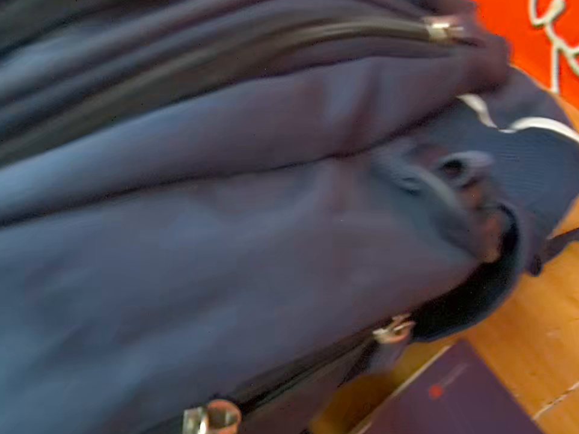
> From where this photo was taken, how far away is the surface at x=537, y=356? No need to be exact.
Around 0.30m.
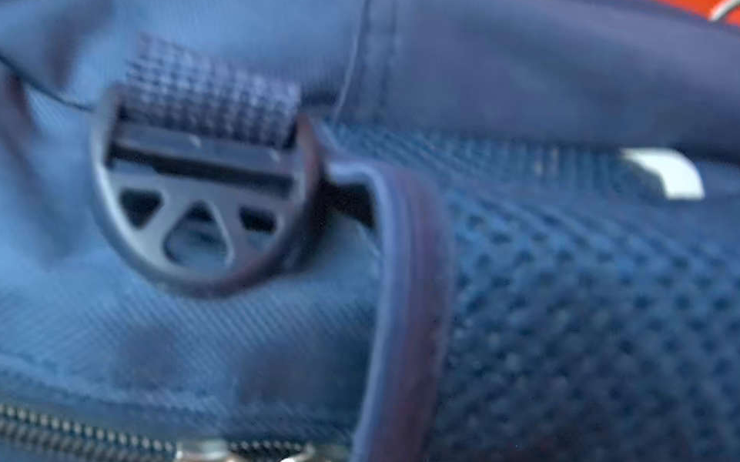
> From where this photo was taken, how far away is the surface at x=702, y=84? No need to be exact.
Around 0.13m.
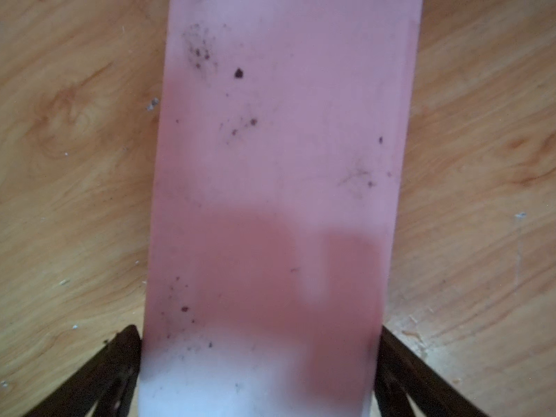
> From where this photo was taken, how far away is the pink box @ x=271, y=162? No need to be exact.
Around 0.08m.
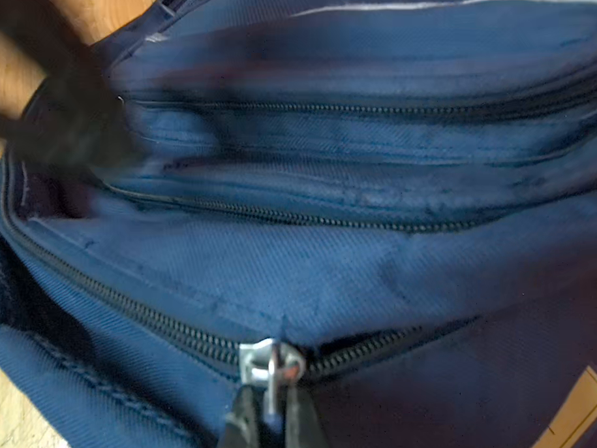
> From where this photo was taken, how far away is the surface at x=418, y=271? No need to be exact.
Around 0.09m.
